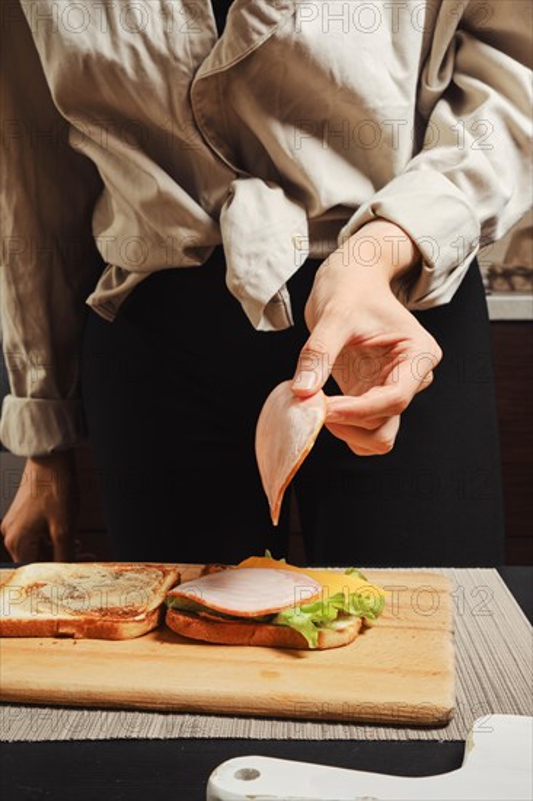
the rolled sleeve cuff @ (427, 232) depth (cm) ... 101
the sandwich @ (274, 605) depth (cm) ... 101
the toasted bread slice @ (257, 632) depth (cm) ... 101
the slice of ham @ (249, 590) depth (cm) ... 104
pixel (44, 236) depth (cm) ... 122
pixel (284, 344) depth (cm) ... 112
